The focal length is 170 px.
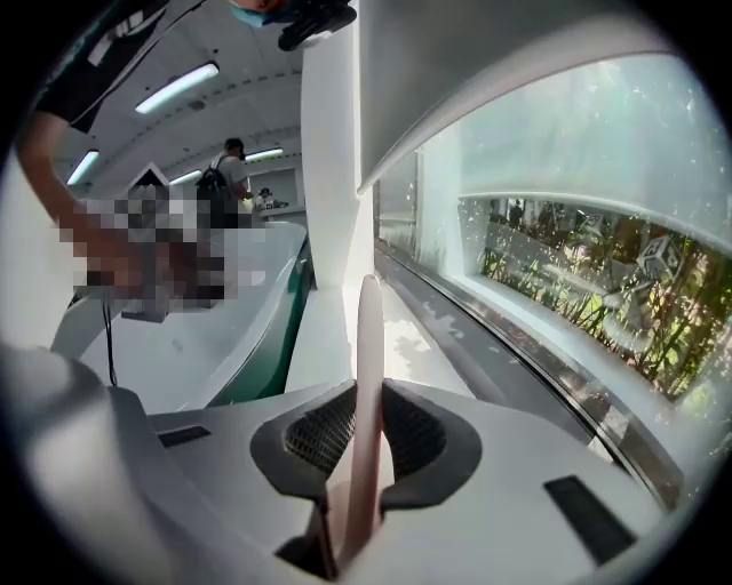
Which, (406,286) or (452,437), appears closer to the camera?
(452,437)

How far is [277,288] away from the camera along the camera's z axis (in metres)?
0.341

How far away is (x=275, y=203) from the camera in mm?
1315

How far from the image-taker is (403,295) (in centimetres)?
48.6

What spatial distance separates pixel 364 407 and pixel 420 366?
209 mm

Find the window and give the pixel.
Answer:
(573,263)

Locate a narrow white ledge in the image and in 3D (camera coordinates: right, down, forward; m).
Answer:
[400, 331], at (0.069, 0.082, 0.368)

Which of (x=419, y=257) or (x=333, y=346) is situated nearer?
(x=333, y=346)

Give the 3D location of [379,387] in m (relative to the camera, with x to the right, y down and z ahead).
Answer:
(0.006, 0.059, 0.101)

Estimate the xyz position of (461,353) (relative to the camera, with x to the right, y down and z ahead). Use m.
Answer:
(0.146, 0.094, 0.247)

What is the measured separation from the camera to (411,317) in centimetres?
41.7

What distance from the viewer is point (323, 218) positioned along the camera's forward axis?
0.498 metres

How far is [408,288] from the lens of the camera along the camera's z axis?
0.457 meters

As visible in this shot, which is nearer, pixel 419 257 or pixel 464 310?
pixel 464 310

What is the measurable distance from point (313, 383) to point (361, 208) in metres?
0.489

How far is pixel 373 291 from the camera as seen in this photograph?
12.6cm

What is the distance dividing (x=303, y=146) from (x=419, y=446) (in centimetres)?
63.8

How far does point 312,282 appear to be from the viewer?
63.4 centimetres

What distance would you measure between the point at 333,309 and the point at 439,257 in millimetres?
482
